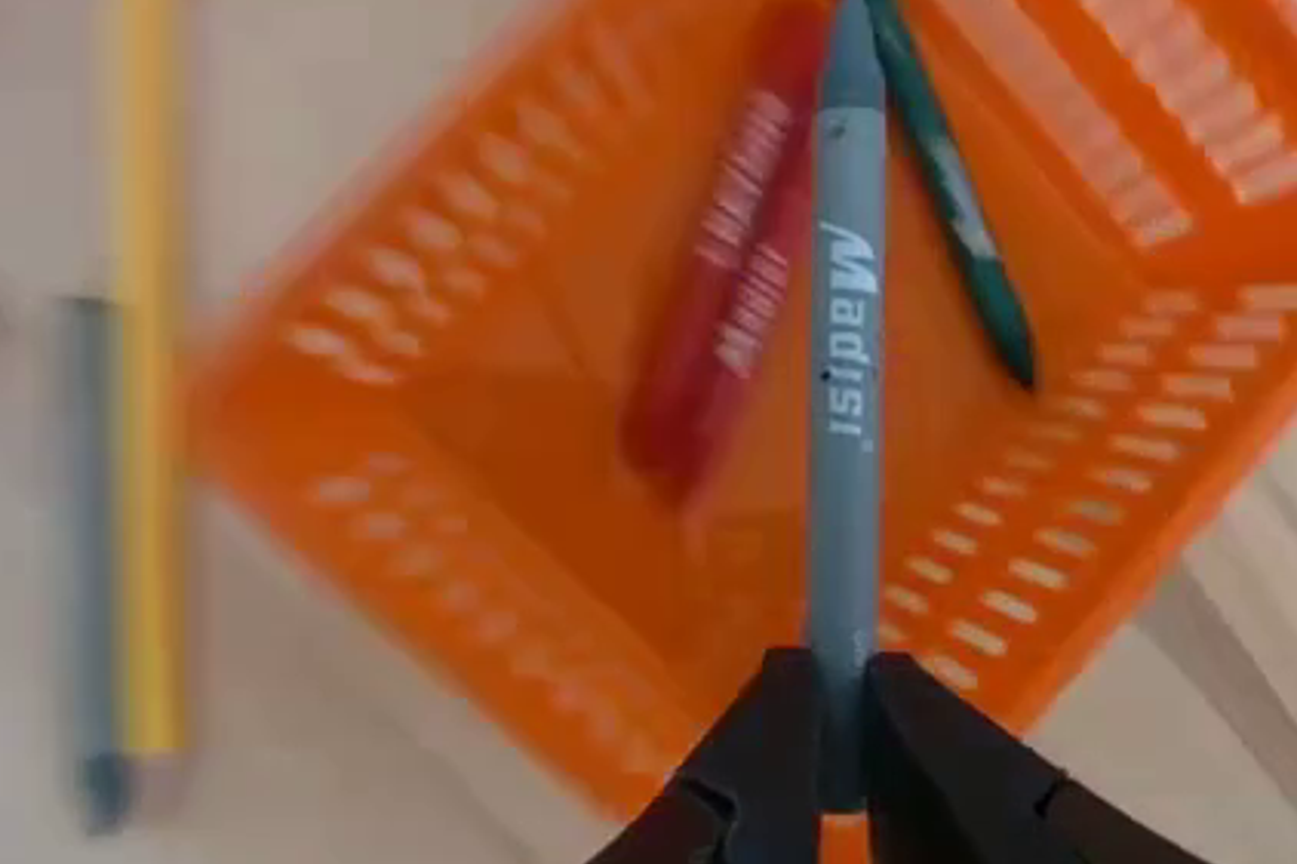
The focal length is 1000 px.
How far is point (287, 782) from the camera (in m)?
0.176
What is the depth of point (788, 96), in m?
0.179
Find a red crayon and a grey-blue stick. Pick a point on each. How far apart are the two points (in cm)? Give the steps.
Red crayon: pixel (683, 410), depth ~ 18.1 cm
Grey-blue stick: pixel (90, 348), depth ~ 16.2 cm
Difference across the image ~ 9.6 cm
Depth difference = 18.1 - 16.2 = 1.9 cm
Straight-line distance = sqrt(difference across the image**2 + depth difference**2) = sqrt(9.6**2 + 1.9**2) = 9.8 cm
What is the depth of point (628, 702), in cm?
16.0
